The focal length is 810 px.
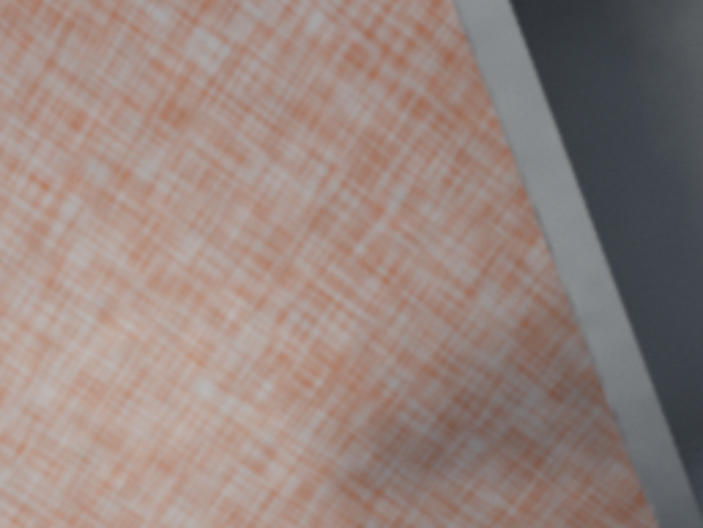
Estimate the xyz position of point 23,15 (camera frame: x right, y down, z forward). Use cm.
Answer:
(-6.3, -4.8, 19.4)

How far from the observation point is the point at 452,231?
178 mm

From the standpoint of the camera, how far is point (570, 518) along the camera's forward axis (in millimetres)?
176

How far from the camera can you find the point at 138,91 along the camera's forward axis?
19.0 centimetres

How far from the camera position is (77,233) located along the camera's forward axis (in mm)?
195

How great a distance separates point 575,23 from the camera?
168mm

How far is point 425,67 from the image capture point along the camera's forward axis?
17.7 centimetres

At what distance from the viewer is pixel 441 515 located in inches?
7.17

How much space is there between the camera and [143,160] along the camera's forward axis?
0.626 feet

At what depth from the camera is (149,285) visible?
7.58 inches
